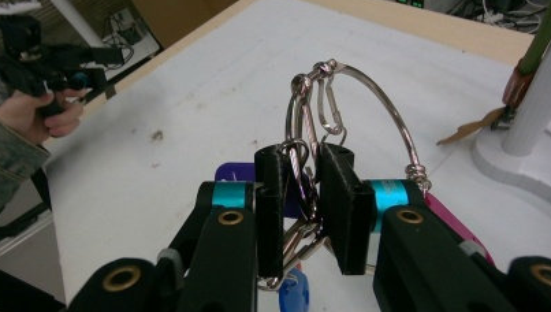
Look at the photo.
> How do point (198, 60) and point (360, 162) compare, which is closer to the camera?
Point (360, 162).
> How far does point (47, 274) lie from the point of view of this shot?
1252 millimeters.
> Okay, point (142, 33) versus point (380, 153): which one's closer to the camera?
Point (380, 153).
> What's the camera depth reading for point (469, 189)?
248 millimeters.
